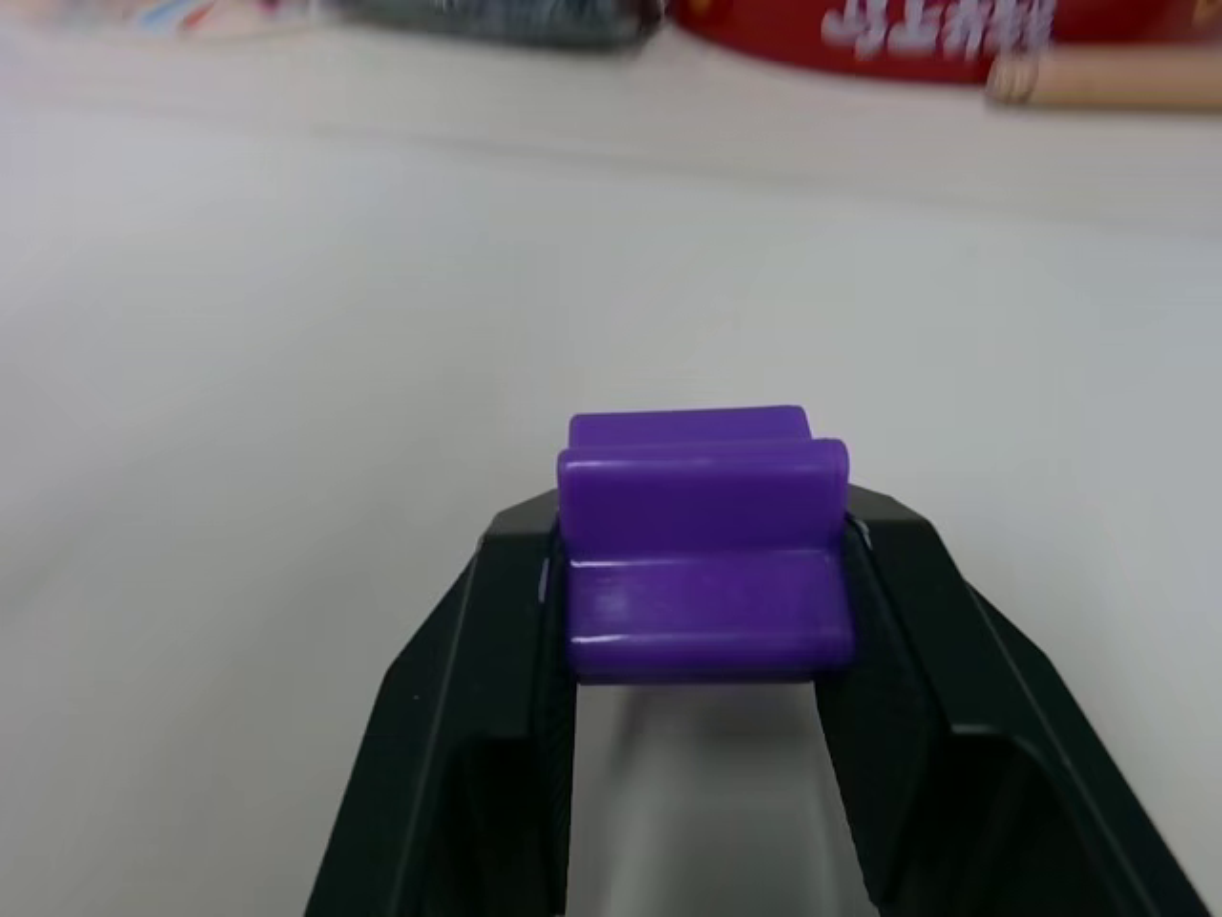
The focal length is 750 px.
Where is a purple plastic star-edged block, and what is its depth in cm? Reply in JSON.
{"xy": [701, 516], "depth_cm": 7.8}
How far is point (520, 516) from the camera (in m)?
0.08
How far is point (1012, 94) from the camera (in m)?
0.24
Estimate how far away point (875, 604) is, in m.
0.07
